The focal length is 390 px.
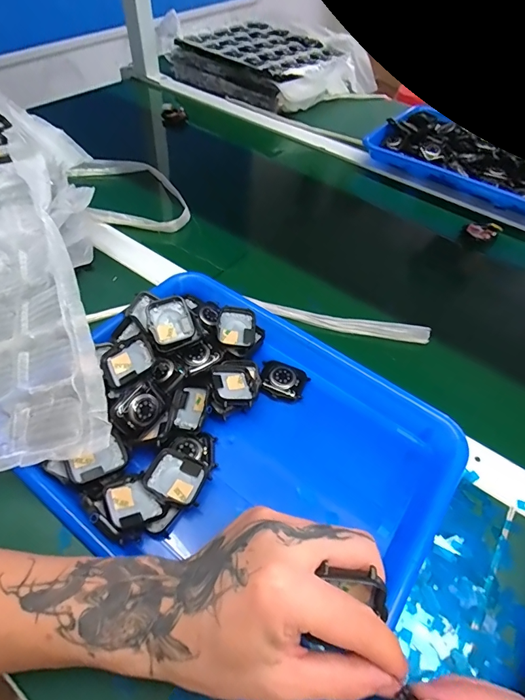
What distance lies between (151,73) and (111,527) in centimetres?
89.3

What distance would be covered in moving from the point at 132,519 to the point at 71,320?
0.16 meters

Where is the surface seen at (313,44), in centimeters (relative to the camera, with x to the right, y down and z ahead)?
(10.8, -64.9, 83.2)

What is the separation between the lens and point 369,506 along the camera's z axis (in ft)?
1.05

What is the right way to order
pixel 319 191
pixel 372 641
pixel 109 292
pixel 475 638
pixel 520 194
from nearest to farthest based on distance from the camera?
pixel 372 641 → pixel 475 638 → pixel 109 292 → pixel 520 194 → pixel 319 191

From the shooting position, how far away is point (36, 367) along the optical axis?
32.0 cm

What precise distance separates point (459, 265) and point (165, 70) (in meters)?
0.94

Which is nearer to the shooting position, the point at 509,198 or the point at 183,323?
the point at 183,323

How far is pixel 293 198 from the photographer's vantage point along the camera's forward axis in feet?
7.97

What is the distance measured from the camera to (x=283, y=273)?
6.711 ft

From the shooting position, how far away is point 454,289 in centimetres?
123.0

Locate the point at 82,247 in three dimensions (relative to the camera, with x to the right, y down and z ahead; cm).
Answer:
(-20.1, -11.5, 43.8)

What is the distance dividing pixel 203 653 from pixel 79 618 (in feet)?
0.22

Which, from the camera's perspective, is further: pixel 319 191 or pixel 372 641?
pixel 319 191

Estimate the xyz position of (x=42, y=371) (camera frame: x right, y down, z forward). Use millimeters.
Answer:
(-179, 17, 318)

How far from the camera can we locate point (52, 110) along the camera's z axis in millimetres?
811

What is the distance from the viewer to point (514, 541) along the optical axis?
12.15 inches

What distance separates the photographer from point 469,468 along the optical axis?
345mm

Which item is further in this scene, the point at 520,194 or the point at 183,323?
the point at 520,194

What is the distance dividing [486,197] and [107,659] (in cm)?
68.7

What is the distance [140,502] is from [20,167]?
30.3 centimetres

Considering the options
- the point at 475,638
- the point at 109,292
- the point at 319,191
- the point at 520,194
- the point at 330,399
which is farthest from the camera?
the point at 319,191

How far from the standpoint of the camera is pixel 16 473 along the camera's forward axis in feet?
0.92
